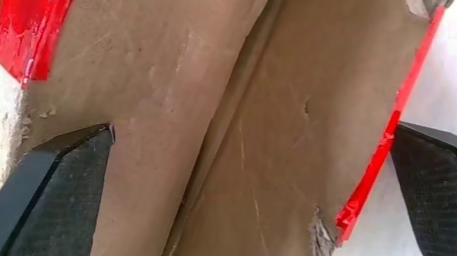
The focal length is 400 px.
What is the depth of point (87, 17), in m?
0.085
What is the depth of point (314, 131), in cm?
9.4
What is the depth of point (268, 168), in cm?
10.9
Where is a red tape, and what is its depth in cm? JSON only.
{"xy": [347, 217], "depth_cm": 8.1}
